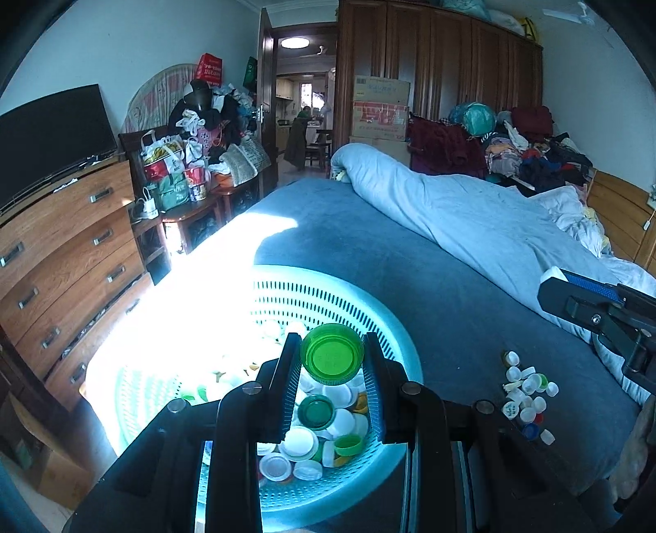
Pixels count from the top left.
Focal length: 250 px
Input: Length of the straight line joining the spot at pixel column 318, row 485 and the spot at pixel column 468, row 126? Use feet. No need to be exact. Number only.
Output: 7
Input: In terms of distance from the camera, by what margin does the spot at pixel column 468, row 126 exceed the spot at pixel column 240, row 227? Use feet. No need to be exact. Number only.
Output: 2
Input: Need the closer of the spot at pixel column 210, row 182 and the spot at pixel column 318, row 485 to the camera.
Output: spot at pixel column 318, row 485
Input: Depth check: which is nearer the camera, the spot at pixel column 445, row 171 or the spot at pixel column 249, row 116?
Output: spot at pixel column 445, row 171
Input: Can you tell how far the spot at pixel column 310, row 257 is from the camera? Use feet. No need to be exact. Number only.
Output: 2
